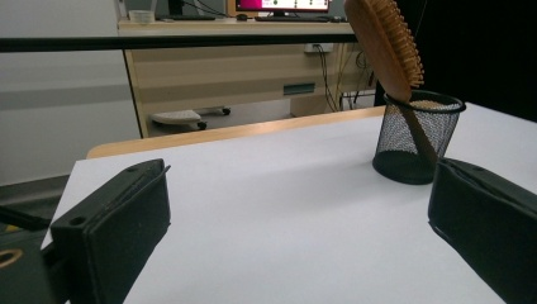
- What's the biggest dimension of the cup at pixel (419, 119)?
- about 4.9 inches
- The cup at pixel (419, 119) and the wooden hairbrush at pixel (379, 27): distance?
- about 4.4 inches
